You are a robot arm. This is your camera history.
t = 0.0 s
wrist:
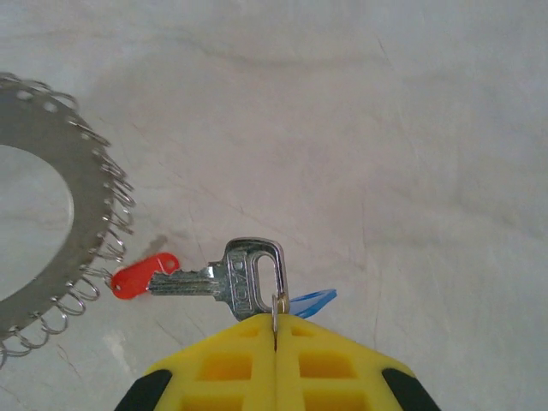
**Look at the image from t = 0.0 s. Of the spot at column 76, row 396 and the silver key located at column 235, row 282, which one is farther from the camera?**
spot at column 76, row 396

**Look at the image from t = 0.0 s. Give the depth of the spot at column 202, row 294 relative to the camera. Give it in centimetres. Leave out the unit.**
10.5

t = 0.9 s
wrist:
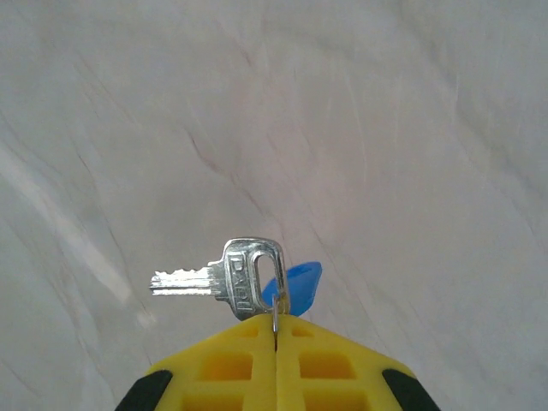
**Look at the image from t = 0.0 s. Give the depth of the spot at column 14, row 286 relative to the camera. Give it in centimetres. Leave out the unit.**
26.9

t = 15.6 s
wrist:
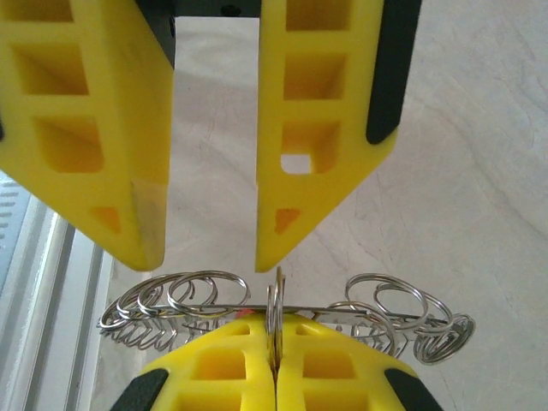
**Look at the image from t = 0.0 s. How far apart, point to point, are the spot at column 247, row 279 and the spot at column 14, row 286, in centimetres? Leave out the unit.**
26.7

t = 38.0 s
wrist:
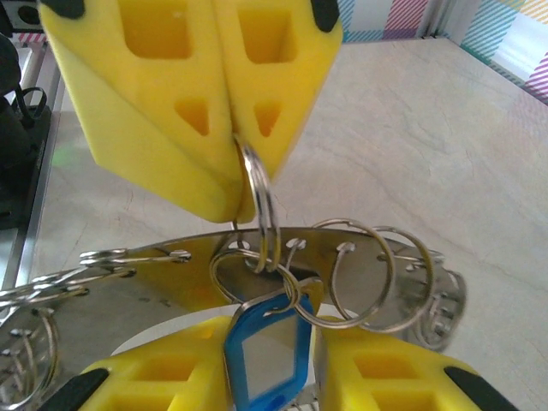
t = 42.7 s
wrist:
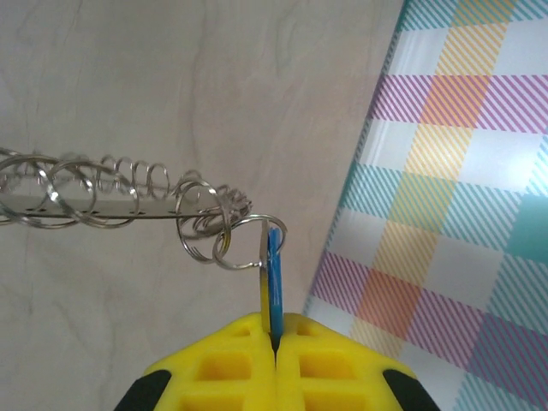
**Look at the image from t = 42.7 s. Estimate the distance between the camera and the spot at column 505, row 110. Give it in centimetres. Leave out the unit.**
50.3

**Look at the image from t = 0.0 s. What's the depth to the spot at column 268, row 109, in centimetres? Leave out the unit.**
29.3

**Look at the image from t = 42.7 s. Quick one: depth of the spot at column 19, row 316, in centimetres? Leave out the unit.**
26.8

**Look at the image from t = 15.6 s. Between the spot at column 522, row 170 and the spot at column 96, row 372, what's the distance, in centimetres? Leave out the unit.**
42.6

